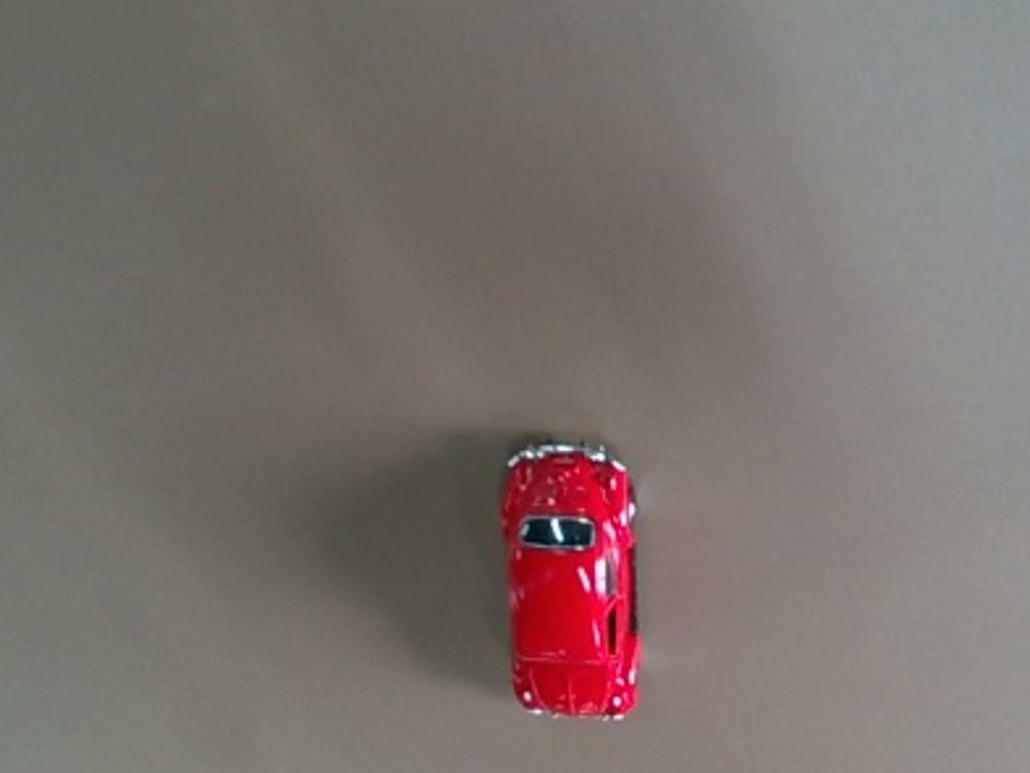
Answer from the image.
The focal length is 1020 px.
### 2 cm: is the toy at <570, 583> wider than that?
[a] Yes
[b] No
a

